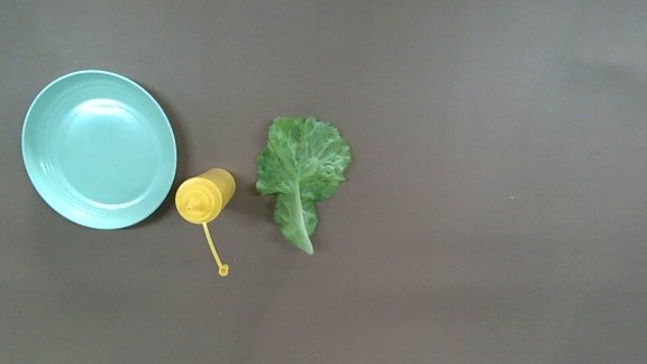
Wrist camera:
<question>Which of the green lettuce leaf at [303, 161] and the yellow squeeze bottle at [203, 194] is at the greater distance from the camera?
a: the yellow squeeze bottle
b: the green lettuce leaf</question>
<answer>b</answer>
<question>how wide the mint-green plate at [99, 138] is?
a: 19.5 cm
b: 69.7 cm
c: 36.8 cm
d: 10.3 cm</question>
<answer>a</answer>
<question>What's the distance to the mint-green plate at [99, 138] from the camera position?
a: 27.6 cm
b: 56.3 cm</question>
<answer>b</answer>
